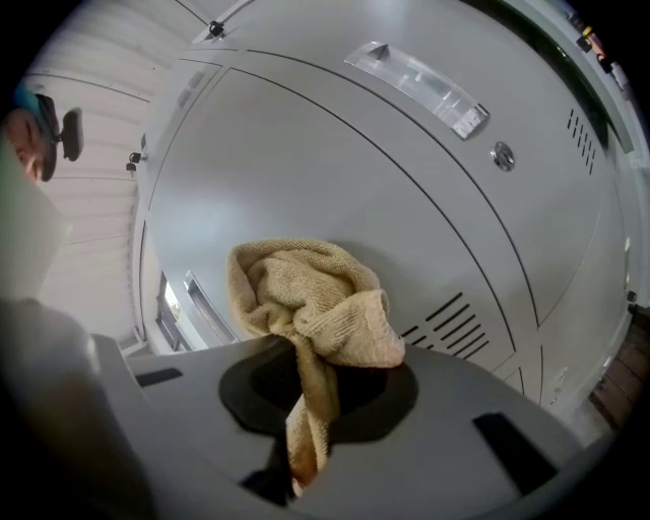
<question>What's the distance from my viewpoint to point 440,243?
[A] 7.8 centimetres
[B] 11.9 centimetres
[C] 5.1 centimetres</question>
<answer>[A]</answer>
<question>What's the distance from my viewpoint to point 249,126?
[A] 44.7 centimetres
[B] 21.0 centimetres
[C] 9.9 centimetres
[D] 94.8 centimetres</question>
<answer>[C]</answer>
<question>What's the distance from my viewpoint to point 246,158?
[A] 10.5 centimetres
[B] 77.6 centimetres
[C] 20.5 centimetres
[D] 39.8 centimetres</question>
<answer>[A]</answer>
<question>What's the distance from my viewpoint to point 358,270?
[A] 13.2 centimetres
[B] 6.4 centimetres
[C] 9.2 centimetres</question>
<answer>[C]</answer>
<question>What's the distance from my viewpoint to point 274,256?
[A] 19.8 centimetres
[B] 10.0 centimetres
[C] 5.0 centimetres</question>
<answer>[B]</answer>
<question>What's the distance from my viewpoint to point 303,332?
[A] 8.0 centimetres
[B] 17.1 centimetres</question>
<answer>[A]</answer>
